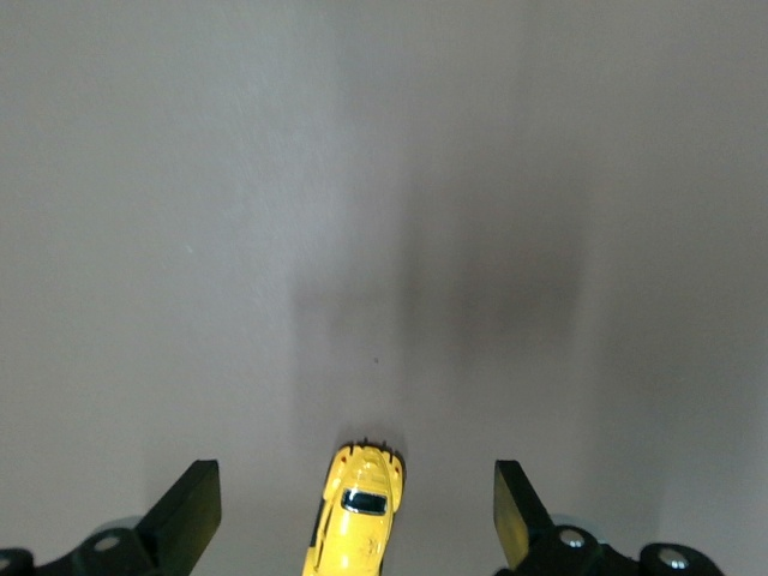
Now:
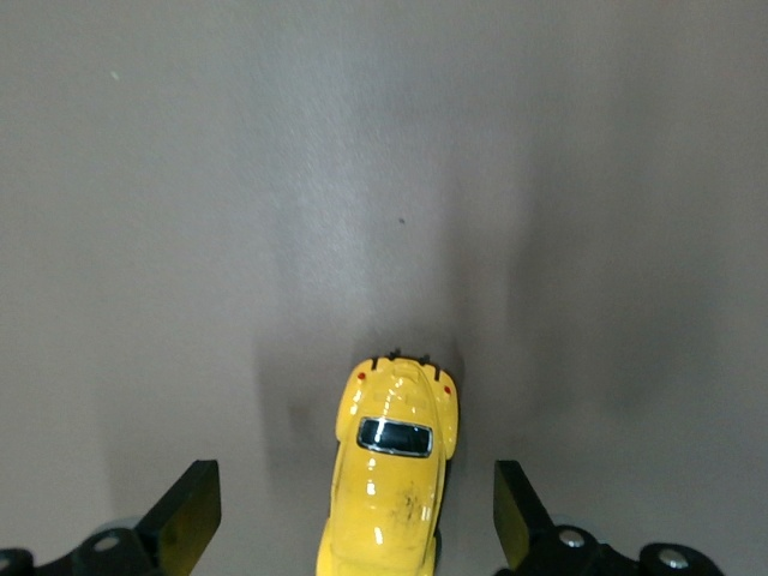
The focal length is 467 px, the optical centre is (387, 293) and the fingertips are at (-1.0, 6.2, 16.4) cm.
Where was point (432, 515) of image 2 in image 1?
[382, 549]
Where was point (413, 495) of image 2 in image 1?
[374, 538]
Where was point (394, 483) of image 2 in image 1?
[362, 531]
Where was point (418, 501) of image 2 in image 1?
[376, 541]
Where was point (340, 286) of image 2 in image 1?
[331, 396]
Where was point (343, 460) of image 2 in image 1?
[330, 514]
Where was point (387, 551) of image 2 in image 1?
[353, 571]
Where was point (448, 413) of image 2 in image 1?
[396, 485]
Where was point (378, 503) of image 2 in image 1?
[351, 543]
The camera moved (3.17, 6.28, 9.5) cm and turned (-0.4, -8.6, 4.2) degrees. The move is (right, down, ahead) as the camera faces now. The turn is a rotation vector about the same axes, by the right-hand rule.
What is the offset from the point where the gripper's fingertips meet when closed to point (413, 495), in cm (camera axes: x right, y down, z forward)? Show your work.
Same point in image 1: (374, 538)
Lens distortion: small
With the camera's turn undone = (374, 538) rotated by (0.4, 8.6, -4.2) degrees = (462, 534)
Shift in x = 462 − 413 = 49 px
Pixels from centre = 462 − 387 = 75 px
Depth = (focal length × move right − pixels from centre × move ahead) / shift = (467 × 3.17 − 75 × 9.5) / 49 = (1480.39 − 712.5) / 49 = 767.89 / 49 = 15.7 cm
Right of the camera = (x − centre x) × depth / focal length = (413 − 387) × 15.7 / 467 = 0.9 cm
Down from the camera = (y − centre y) × depth / focal length = (495 − 293) × 15.7 / 467 = 6.8 cm
Offset = (right, down, depth) − fingertips = (0.9, 6.8, 15.7) − (-1.0, 6.2, 16.4) = (1.9, 0.6, -0.7) cm
Between the fingers? yes
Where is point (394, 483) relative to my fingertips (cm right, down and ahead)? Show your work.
Same point in image 1: (362, 531)
Lens distortion: small
With the camera's turn undone = (362, 531) rotated by (0.4, 8.6, -4.2) degrees = (450, 527)
Shift in x = 450 − 394 = 56 px
Pixels from centre = 450 − 387 = 63 px
Depth = (focal length × move right − pixels from centre × move ahead) / shift = (467 × 3.17 − 63 × 9.5) / 56 = (1480.39 − 598.5) / 56 = 881.89 / 56 = 15.7 cm
Right of the camera = (x − centre x) × depth / focal length = (394 − 387) × 15.7 / 467 = 0.2 cm
Down from the camera = (y − centre y) × depth / focal length = (483 − 293) × 15.7 / 467 = 6.4 cm
Offset = (right, down, depth) − fingertips = (0.2, 6.4, 15.7) − (-1.0, 6.2, 16.4) = (1.2, 0.2, -0.7) cm
Between the fingers? yes
